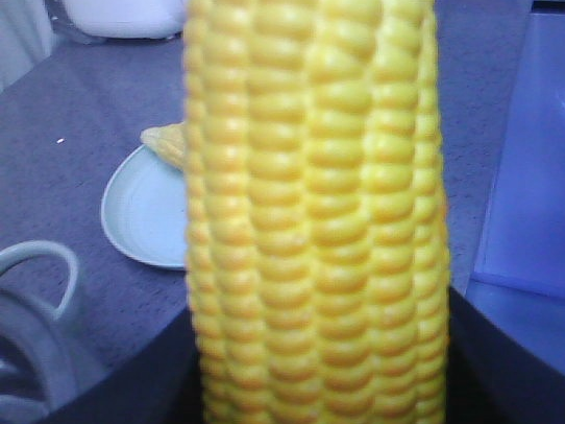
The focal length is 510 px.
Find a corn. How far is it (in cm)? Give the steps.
Position in the image: (318, 256)
Edge pixels: (189, 204), (444, 204)
Apparent size = 444 − 189 = 255 px
Real size ≈ 4.3 cm
Depth = focal length × real size / apparent size = 510 × 4.3 / 255 = 8.6 cm
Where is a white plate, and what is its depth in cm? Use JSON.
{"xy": [144, 219], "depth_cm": 47.1}
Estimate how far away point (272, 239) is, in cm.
7.9
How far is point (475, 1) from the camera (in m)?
0.70
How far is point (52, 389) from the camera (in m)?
0.23
